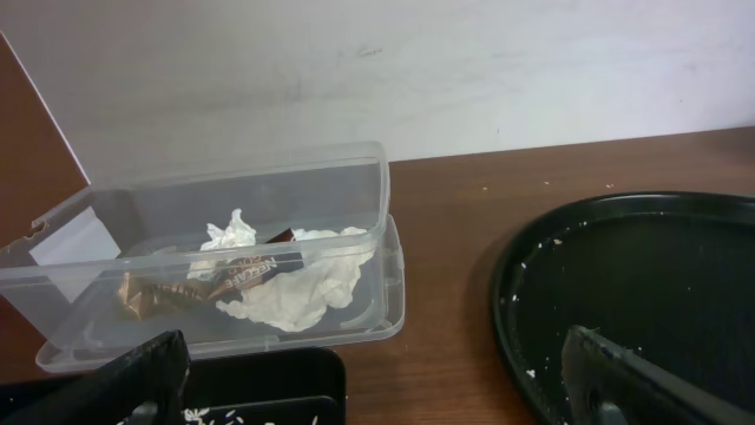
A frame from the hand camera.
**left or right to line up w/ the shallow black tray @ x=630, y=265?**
right

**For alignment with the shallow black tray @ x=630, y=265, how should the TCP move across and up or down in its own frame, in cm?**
right: 23.1, down: 12.3

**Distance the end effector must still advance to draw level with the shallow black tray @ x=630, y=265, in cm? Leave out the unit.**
22.2

